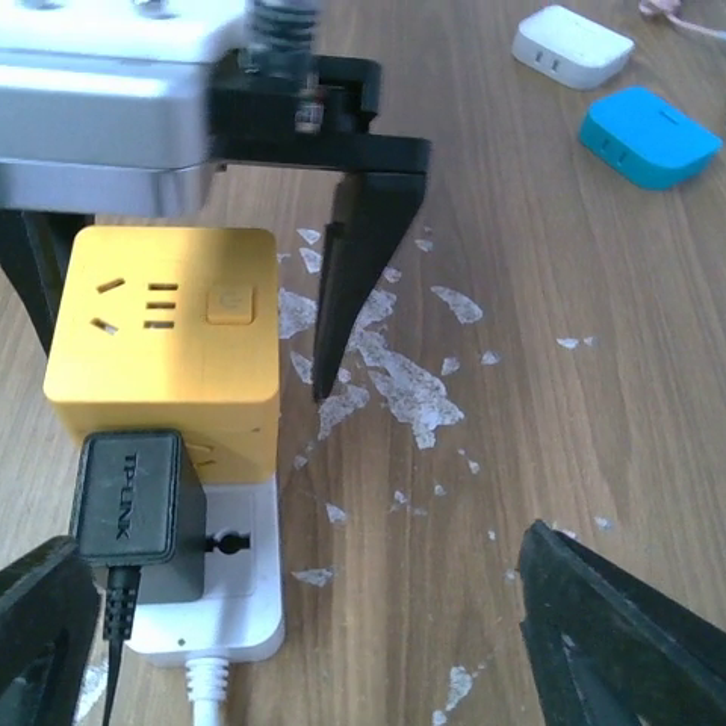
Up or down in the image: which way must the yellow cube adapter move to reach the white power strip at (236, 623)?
down
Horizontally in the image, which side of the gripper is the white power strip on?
left
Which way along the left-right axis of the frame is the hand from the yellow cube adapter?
right
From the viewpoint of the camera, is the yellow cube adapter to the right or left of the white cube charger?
left
